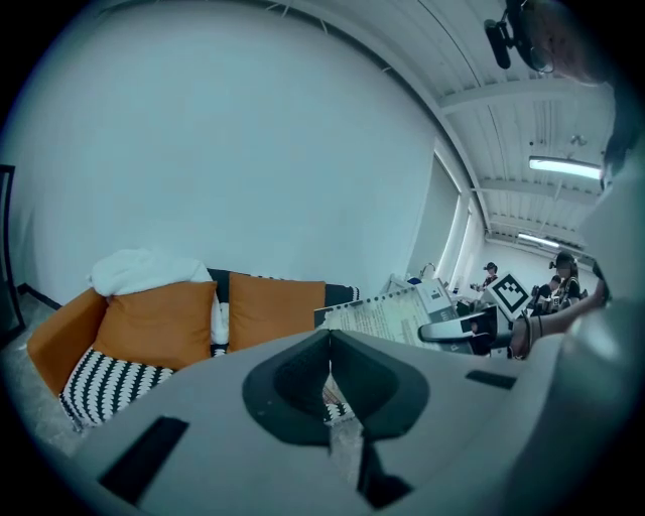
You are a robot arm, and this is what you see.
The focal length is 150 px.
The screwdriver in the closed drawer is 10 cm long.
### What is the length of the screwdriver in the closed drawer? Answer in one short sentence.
The screwdriver is 10 cm long.

### I want to know how far the point at (x=388, y=316) is from the camera. Use cm. A rough figure will do. Return JSON.
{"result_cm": 24}

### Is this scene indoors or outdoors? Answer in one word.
Indoors

### Tell me how far into the scene the spot at pixel (x=281, y=239) sits, measured from the camera. Use cm. A rough figure will do. Return JSON.
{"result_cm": 86}

### How far does the spot at pixel (x=360, y=359) lie from the point of view of this shot? Use cm. A rough figure will do. Return JSON.
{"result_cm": 7}

### How far away from the viewer does the spot at pixel (x=242, y=323) sit? Use cm. A rough figure will do. Return JSON.
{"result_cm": 61}

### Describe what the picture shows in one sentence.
A fisheye view over a pale gripper with dark fingers shows a sofa with orange cushions and a white blanket against a plain wall, with papers and several people off to the right.

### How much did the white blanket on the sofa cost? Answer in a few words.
Can't tell from the photo.

